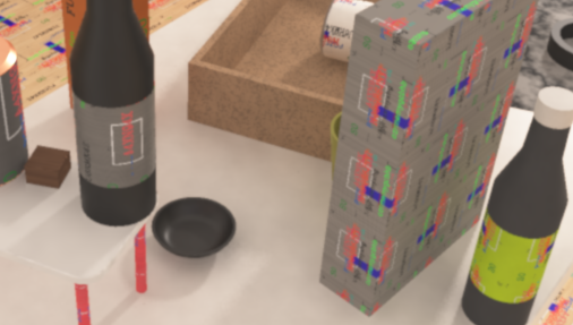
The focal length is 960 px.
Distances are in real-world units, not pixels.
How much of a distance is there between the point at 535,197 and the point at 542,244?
48 mm

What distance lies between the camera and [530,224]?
2.480 ft

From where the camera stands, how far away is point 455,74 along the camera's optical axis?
0.731 m

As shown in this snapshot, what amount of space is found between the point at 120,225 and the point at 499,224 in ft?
0.988

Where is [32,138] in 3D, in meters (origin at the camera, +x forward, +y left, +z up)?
(0.996, 0.267, 0.025)

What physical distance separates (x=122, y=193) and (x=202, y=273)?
0.569ft

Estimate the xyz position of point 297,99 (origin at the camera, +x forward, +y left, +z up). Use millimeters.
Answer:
(968, -11, 64)

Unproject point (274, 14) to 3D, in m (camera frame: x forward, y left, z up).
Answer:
(1.208, 0.015, 0.188)

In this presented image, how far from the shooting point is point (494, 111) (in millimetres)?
834

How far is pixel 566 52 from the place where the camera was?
116.1 cm

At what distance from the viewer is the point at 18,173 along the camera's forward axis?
0.770m

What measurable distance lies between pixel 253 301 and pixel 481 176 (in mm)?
241

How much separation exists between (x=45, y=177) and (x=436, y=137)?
314 mm

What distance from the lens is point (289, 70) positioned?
1121 mm

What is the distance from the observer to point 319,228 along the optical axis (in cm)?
92.4

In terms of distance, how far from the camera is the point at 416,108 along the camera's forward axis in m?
0.706

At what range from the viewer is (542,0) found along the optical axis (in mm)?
1298
